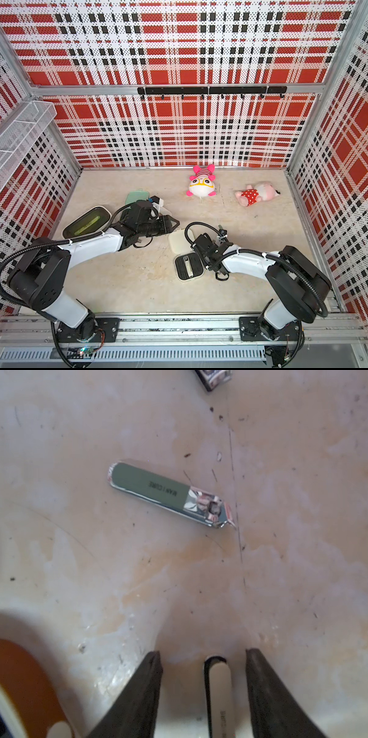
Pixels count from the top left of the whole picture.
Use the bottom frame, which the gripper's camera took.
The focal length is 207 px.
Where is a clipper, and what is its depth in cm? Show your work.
Position in the image: (217, 688)
Edge pixels: (206, 698), (233, 696)
Apparent size = sqrt((233 - 206)**2 + (698 - 696)**2) = 27 px
Actual size ~ 1.3 cm
Distance from the camera = focal length * actual size / apparent size = 207 * 1.3 / 27 = 10.0 cm
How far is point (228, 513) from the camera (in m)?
0.099
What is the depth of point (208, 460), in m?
0.101
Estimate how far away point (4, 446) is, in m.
0.100
